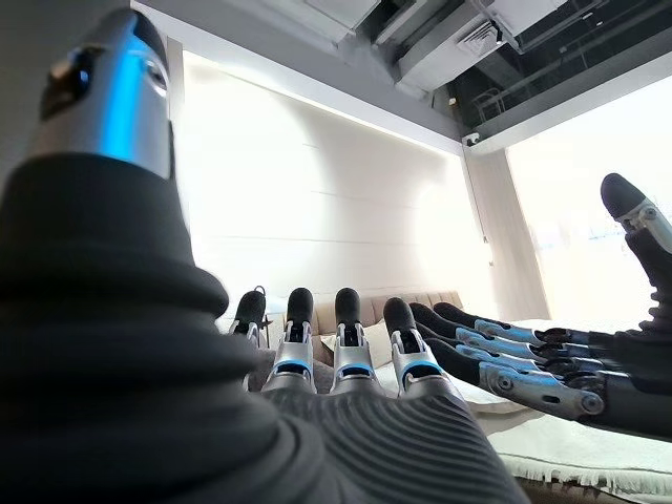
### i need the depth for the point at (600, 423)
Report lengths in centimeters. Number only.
12

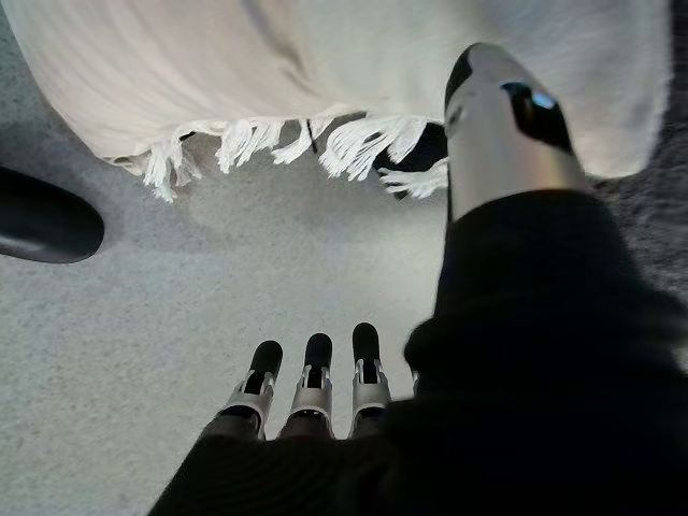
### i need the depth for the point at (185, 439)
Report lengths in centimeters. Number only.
37

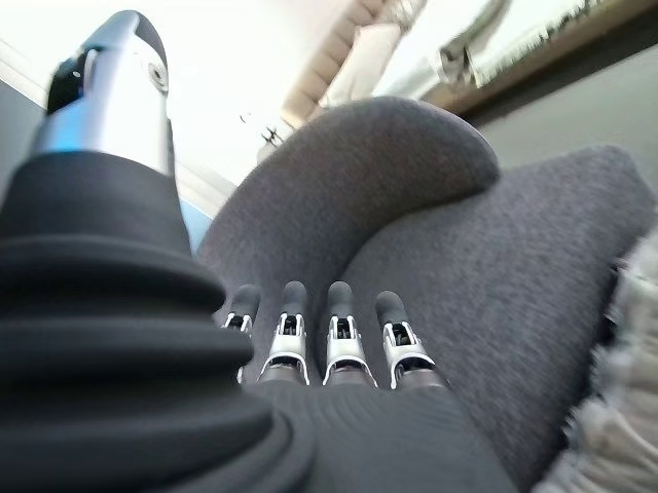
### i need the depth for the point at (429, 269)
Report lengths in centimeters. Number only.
56

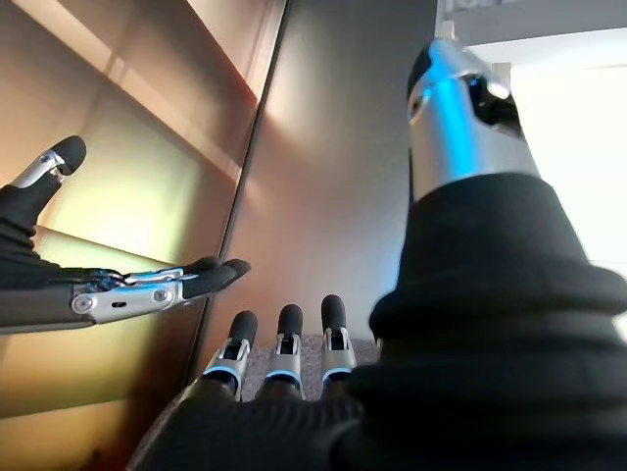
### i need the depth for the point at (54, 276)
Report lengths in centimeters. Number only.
13

